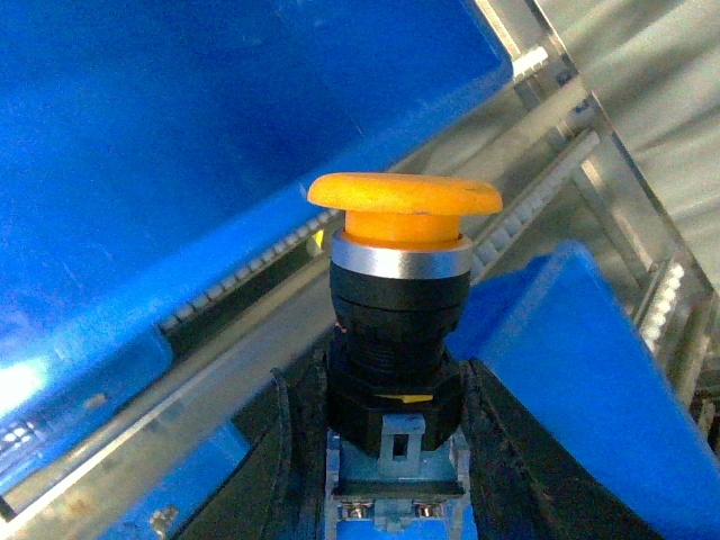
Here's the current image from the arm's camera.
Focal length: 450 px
estimated depth of point (133, 241): 0.337 m
front-most of point (531, 215), point (395, 262): point (395, 262)
point (644, 133) depth: 0.910 m
point (41, 165) range from camera: 0.301 m
distance camera to point (451, 395): 0.088 m
depth of point (62, 362): 0.145 m
